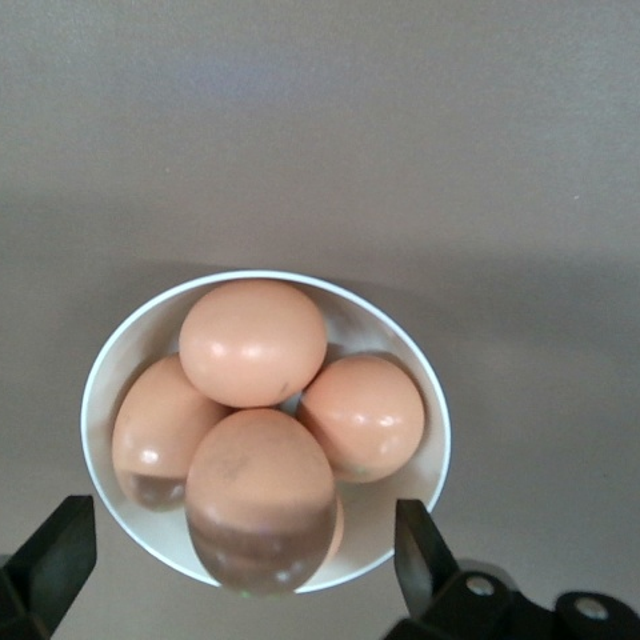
**How far would my fingertips travel in a straight line to get to the orange-brown egg at [260, 490], in mm? Return JSON.**
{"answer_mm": 29}

**Looking at the wrist camera feed, what's the up/down separation between the white bowl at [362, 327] and the gripper's pointing line, in mm? Return JSON. Count up as positive.**
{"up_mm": 56}

**How far apart sideways are the gripper tips and the white bowl, and in what direction, in mm? Return JSON. Use signs: + is right.**
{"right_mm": 38}

**Compute the distance along the gripper's forward axis from the finger tips to the white bowl. Answer in mm. Return JSON.**
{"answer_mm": 19}

